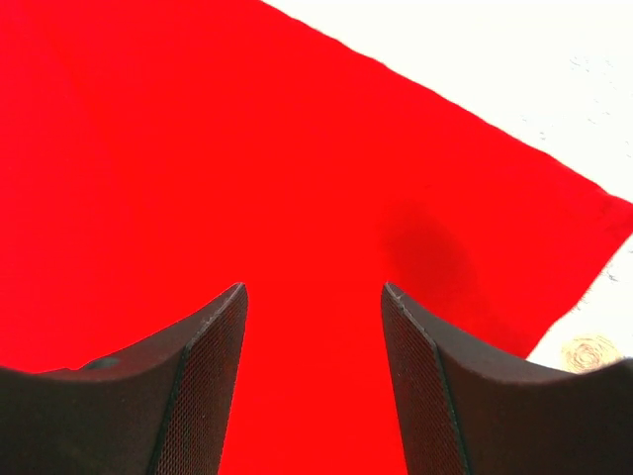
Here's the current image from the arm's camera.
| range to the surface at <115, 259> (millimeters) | 303 |
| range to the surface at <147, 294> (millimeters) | 295 |
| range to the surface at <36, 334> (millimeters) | 326 |
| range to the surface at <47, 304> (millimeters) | 322 |
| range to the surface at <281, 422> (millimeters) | 274 |
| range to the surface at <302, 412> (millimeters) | 271 |
